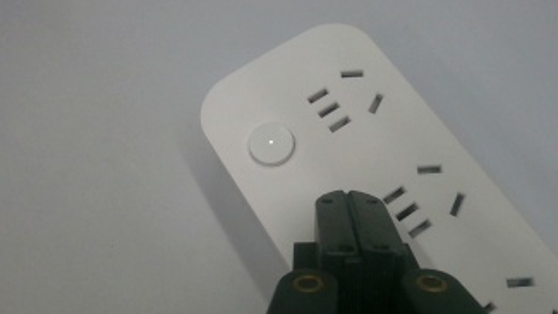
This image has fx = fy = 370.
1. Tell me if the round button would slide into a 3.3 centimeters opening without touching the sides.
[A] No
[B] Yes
B
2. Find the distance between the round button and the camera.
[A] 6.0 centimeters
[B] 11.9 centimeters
B
